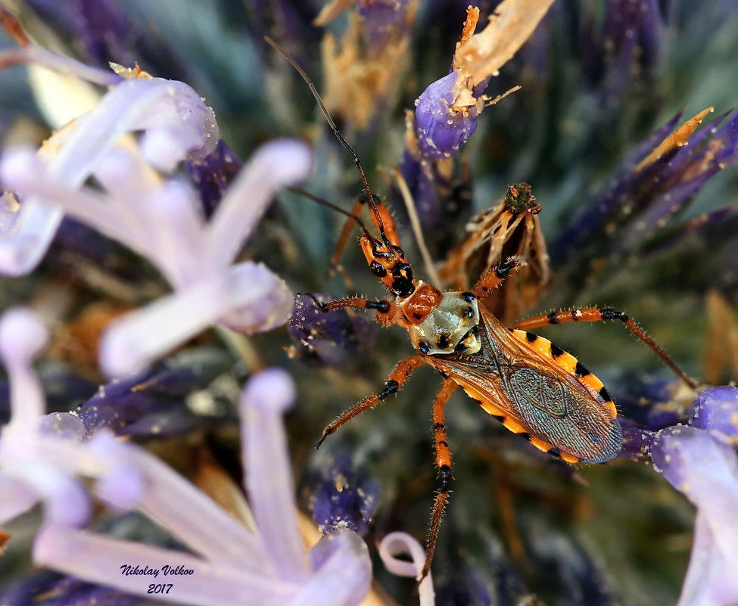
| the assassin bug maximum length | 2.5 cm |
